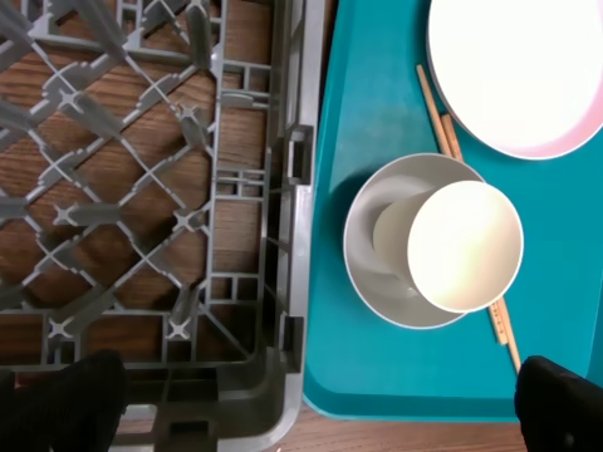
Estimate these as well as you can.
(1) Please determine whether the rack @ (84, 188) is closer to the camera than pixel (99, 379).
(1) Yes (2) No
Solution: 2
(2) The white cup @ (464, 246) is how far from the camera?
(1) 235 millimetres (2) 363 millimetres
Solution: 1
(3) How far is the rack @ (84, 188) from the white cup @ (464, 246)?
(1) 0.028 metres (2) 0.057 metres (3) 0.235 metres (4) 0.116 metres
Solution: 3
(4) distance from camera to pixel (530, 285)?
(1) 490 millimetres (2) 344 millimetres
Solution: 2
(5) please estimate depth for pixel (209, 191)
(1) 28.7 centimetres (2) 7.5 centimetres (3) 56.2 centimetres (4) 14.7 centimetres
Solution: 1
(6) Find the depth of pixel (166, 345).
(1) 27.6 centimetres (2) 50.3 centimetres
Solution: 1
